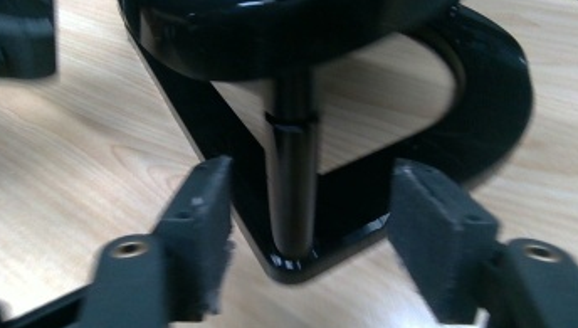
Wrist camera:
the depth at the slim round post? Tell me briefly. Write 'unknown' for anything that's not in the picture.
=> The z-distance from the camera to the slim round post is 3.5 in.
